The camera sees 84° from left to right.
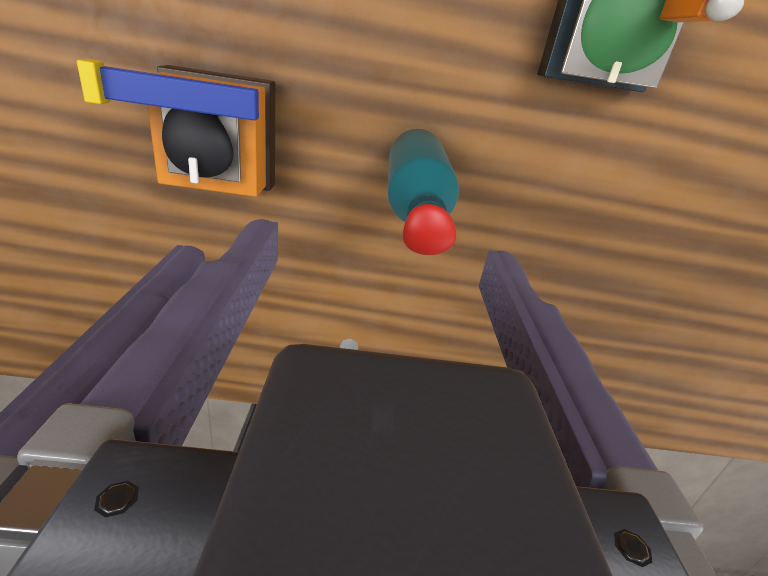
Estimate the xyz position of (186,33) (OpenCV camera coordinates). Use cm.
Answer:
(-21.1, -27.2, 45.6)

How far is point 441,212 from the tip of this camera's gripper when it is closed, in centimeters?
15.0

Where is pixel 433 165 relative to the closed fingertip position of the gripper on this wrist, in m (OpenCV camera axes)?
(0.044, -0.094, 0.203)

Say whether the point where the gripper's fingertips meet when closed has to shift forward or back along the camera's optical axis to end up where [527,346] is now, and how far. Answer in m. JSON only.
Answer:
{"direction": "back", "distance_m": 0.051}

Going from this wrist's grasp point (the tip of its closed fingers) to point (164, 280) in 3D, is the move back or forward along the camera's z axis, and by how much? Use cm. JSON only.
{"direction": "back", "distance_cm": 2.4}

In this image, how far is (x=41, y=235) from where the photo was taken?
58.0 cm

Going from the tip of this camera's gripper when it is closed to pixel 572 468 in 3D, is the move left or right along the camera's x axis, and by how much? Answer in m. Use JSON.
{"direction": "right", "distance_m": 0.039}

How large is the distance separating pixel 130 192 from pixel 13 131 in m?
0.141

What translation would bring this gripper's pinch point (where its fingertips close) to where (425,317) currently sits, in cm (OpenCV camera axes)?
(6.2, 5.7, 46.6)

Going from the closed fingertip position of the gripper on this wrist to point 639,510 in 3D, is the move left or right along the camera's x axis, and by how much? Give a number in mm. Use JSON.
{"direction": "right", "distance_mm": 38}

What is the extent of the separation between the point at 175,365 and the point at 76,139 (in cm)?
57.1

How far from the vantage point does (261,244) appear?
0.469 feet

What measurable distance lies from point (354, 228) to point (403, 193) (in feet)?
0.670

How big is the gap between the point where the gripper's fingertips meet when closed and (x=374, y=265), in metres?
0.425

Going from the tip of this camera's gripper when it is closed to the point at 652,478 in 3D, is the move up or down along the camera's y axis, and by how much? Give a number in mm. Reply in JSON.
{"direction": "down", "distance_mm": 48}

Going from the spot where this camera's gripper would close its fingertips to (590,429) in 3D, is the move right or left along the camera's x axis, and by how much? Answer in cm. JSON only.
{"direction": "right", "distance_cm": 4.4}

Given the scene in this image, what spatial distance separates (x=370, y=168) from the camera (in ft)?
1.722

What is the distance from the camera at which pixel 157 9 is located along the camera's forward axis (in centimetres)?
44.6

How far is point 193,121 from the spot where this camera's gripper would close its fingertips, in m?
0.346

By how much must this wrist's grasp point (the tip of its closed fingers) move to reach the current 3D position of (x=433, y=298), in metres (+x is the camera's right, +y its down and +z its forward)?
(0.072, 0.028, 0.449)
